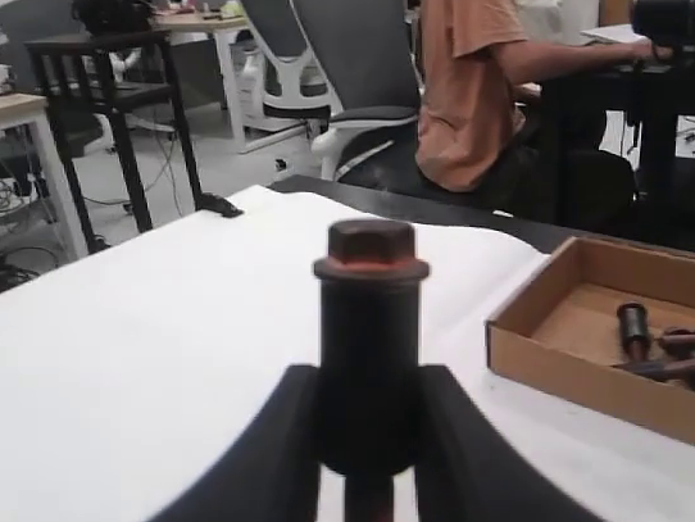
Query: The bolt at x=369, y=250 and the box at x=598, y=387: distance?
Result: Around 12.5 in.
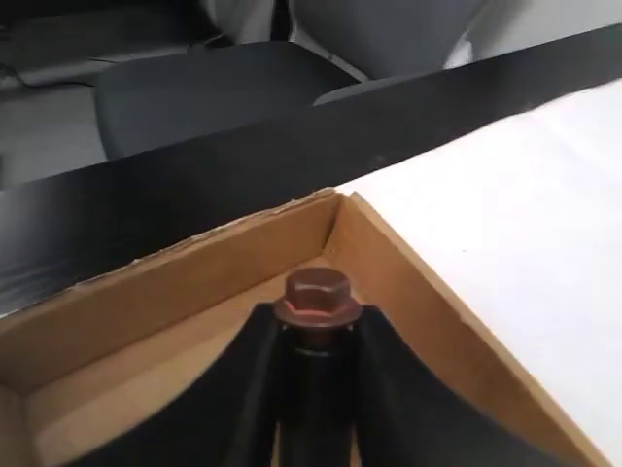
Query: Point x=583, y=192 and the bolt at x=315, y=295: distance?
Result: Around 9.9 in.
